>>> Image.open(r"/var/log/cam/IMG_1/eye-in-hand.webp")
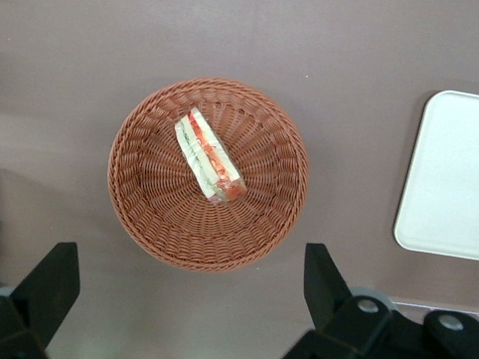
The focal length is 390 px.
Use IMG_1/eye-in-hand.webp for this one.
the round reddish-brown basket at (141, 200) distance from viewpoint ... 60.1cm.
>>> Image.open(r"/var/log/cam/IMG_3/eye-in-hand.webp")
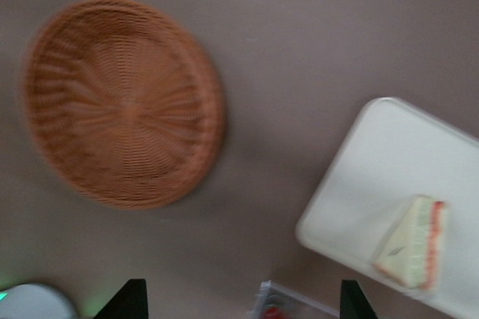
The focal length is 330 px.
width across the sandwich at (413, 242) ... 8.7cm.
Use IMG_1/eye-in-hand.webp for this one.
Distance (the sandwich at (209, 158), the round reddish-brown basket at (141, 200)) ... 15.8cm.
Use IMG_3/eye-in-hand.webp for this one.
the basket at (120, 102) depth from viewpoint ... 49.9cm.
